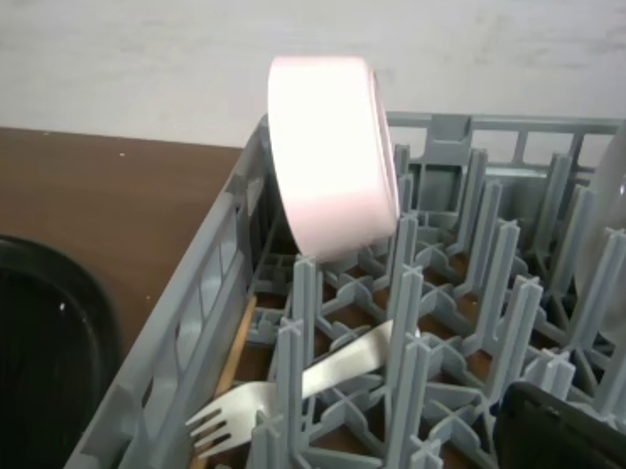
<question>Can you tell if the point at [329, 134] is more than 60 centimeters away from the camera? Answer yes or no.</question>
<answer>No.</answer>
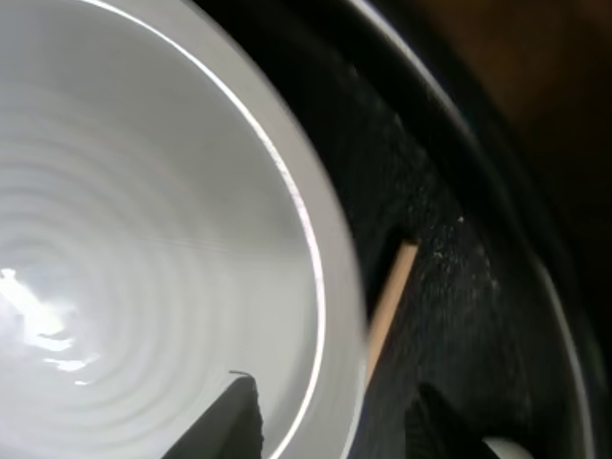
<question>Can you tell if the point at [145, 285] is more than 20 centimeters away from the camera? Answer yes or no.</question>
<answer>No.</answer>
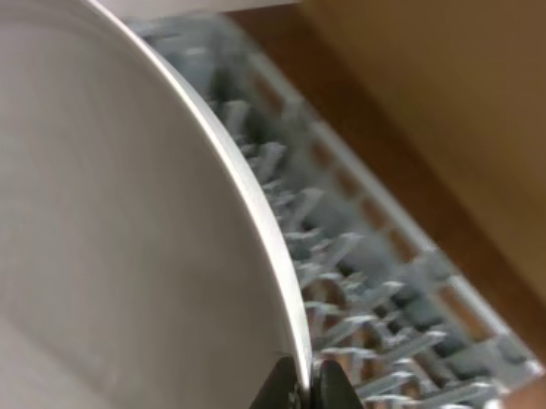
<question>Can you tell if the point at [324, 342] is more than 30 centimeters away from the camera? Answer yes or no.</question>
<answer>Yes.</answer>
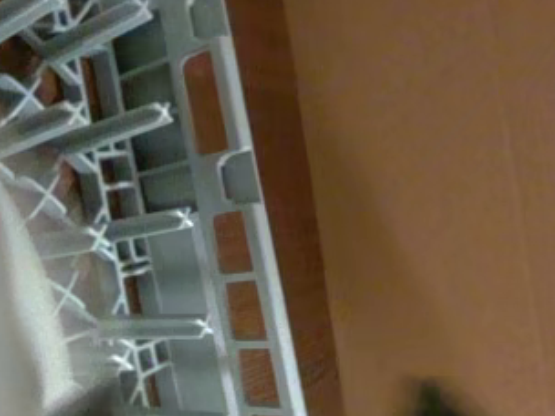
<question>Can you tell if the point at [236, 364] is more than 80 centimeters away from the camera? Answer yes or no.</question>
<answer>No.</answer>
